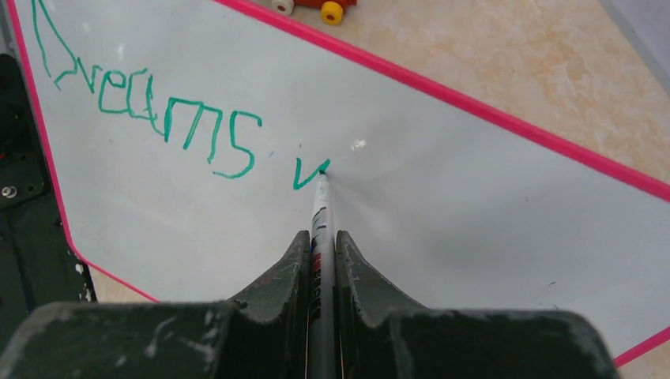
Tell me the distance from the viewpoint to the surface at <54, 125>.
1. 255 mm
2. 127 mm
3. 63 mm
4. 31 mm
1
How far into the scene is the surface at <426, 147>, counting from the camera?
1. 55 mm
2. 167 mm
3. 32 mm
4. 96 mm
2
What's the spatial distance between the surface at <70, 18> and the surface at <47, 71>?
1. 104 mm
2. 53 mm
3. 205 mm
2
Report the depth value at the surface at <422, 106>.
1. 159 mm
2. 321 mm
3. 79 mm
1
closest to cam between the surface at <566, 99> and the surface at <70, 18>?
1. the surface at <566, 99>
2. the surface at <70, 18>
2
